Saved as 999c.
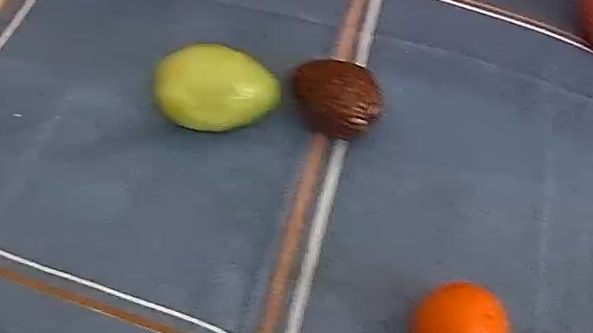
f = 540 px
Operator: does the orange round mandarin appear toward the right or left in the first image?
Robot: right
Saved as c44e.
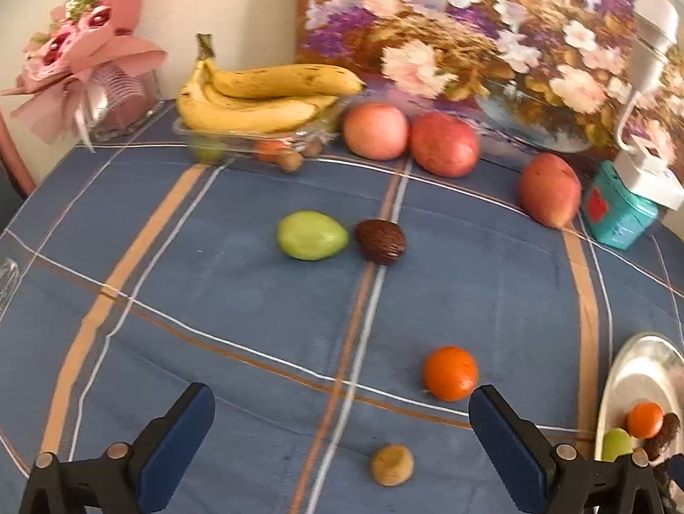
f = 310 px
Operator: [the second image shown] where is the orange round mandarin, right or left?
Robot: right
